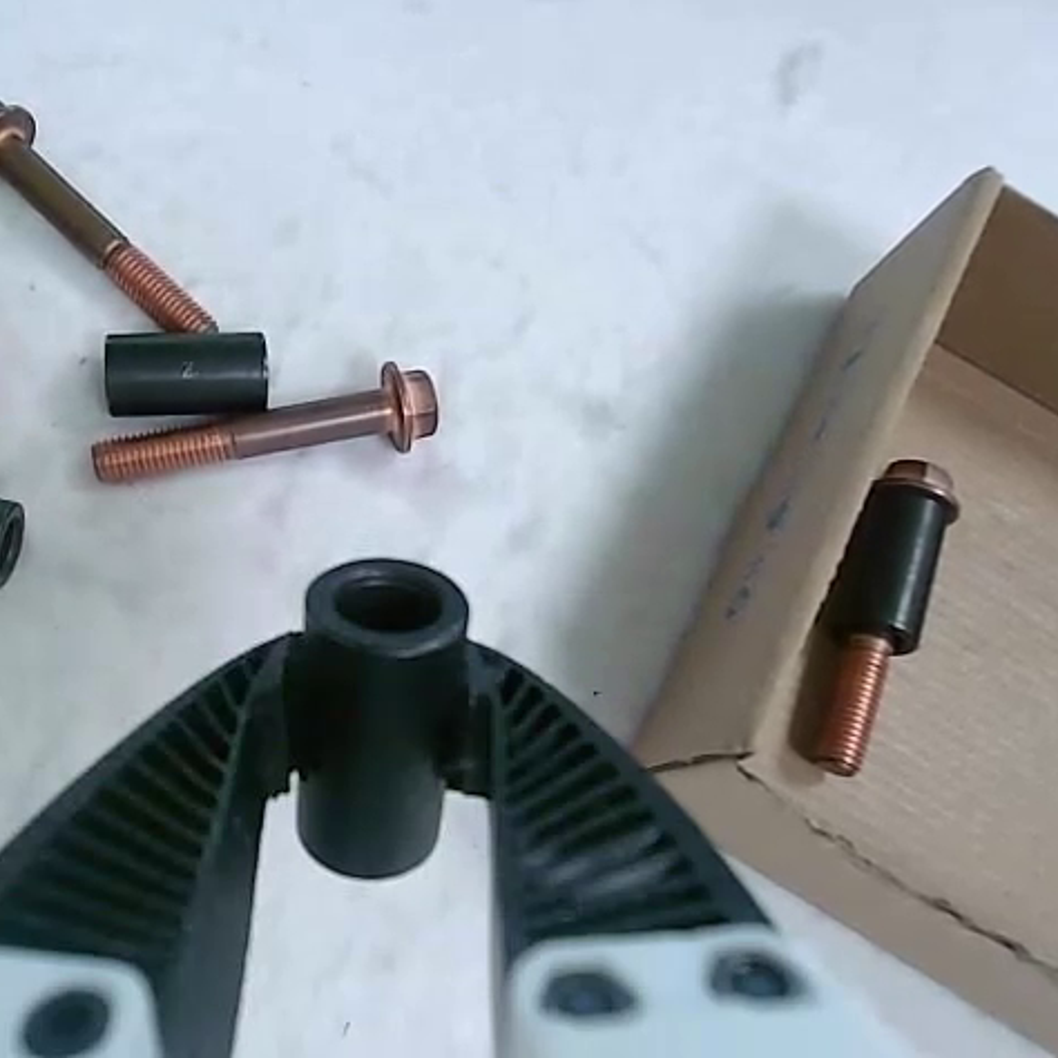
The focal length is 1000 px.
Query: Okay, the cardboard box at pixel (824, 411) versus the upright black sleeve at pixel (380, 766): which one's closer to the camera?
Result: Between the cardboard box at pixel (824, 411) and the upright black sleeve at pixel (380, 766), the lens is nearest to the upright black sleeve.
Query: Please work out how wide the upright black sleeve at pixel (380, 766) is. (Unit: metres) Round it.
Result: The upright black sleeve at pixel (380, 766) is approximately 0.02 m in width.
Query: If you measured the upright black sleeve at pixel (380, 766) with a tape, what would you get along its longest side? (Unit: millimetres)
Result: The length of the upright black sleeve at pixel (380, 766) is about 42 mm.
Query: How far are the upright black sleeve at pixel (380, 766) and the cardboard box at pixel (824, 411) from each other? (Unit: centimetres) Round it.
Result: A straight line from the upright black sleeve at pixel (380, 766) to the cardboard box at pixel (824, 411) would be 15 cm long.
